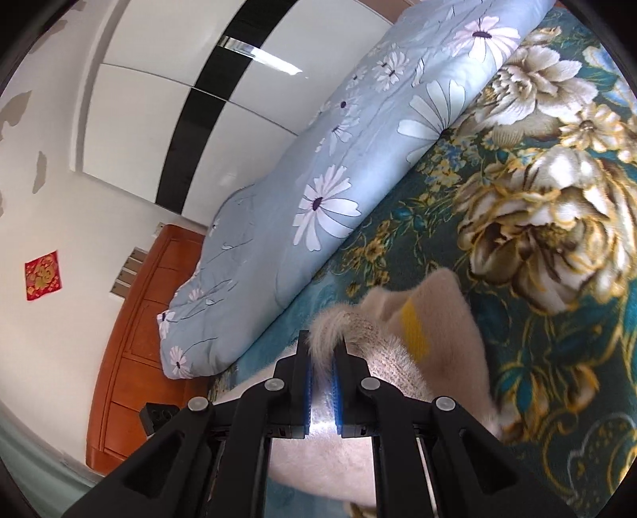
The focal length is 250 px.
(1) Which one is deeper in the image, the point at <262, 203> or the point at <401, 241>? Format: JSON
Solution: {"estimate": "point at <262, 203>"}
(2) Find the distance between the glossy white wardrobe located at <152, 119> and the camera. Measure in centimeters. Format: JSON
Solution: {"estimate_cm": 116.2}
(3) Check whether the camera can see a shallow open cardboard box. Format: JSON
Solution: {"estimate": false}
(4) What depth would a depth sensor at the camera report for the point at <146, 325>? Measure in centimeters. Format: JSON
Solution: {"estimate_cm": 110.5}
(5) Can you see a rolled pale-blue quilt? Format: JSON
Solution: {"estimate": true}
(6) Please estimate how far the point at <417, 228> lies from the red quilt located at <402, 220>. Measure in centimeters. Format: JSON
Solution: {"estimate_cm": null}
